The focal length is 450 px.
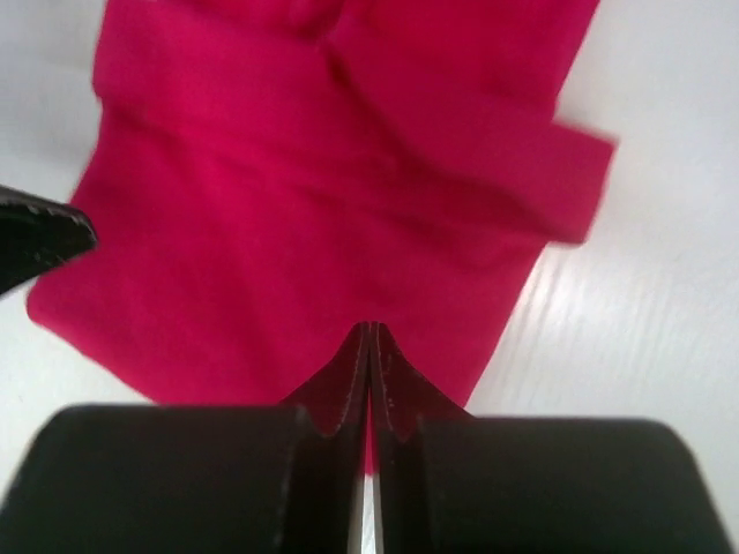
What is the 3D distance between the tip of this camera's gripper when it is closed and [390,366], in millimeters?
47

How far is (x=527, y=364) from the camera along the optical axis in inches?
9.36

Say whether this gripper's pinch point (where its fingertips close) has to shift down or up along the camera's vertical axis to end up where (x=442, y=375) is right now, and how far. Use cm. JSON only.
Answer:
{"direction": "down", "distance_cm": 3.1}

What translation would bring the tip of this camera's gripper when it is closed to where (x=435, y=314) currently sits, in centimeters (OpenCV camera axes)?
(3.1, -0.1, 8.0)

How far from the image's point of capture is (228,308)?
23.3 cm

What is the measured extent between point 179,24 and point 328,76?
0.246 ft

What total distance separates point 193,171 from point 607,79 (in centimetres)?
20.9

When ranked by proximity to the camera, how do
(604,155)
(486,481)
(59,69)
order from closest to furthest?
(486,481) → (604,155) → (59,69)

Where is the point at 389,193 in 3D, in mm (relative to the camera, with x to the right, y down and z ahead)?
(6, -43, 222)

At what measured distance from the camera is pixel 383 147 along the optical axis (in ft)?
0.715

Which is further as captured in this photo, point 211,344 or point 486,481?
point 211,344

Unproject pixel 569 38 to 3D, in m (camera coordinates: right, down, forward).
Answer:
(0.085, -0.108, 0.202)

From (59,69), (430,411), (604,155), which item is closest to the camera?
(430,411)

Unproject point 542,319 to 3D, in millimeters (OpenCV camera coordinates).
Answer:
(84, 20, 233)

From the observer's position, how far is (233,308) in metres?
0.233

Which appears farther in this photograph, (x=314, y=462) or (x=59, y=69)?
(x=59, y=69)

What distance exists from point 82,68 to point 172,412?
275 mm

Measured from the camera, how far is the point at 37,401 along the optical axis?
26.5 cm

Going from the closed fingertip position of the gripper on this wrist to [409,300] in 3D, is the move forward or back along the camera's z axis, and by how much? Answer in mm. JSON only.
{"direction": "forward", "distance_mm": 79}

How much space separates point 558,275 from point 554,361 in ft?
0.149

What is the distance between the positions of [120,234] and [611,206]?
0.247 metres

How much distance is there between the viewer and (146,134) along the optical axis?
8.99 inches

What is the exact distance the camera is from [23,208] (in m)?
0.144

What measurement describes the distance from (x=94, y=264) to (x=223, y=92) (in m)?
0.110

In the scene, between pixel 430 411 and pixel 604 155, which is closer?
pixel 430 411

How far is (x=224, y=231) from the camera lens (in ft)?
0.763

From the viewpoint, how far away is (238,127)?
22.2 cm
